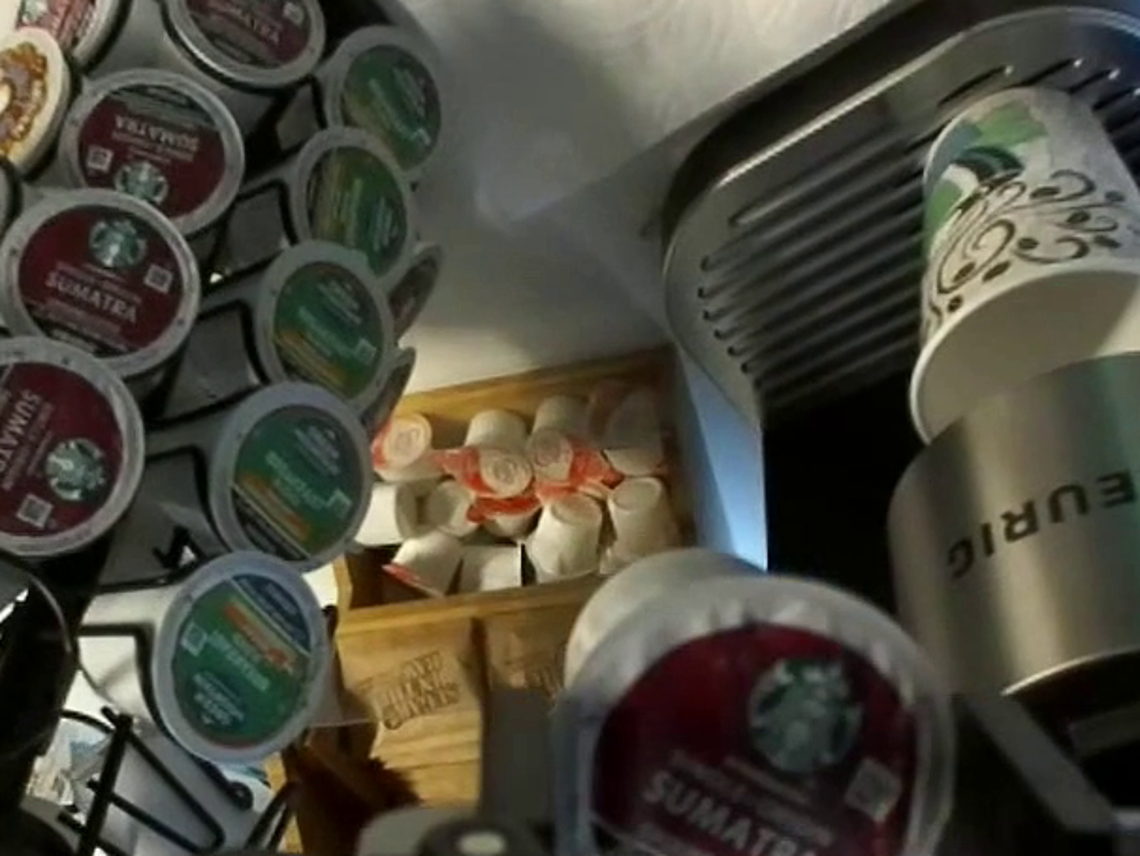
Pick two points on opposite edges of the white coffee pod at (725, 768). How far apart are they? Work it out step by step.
Physical size ≈ 4.5 cm
Edges: (556, 727), (947, 823)
Size in pixels = √((947 − 556)² + (823 − 727)²) = 403 px
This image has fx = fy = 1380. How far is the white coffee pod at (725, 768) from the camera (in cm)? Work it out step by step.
Distance from the camera = focal length × physical size / size in pixels = 1380 × 4.5 / 403 = 15.4 cm
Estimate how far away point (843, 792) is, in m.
0.154
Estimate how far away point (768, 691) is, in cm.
15.2
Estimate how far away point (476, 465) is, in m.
0.608
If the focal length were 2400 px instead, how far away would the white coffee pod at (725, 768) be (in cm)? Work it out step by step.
Distance from the camera = focal length × physical size / size in pixels = 2400 × 4.5 / 403 = 26.8 cm
